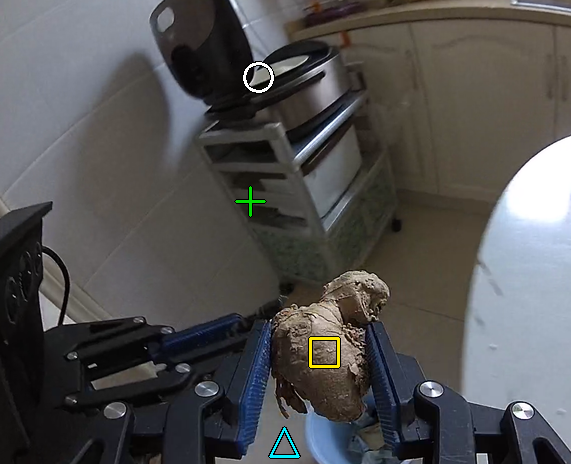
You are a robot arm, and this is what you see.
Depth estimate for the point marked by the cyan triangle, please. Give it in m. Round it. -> 0.72
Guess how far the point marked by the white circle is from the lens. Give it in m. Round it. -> 0.68
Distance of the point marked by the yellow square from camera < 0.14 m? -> Yes.
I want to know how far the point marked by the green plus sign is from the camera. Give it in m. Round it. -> 0.90
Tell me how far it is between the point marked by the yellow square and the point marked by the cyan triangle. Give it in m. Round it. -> 0.82
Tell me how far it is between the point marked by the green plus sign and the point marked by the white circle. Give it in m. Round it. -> 0.36
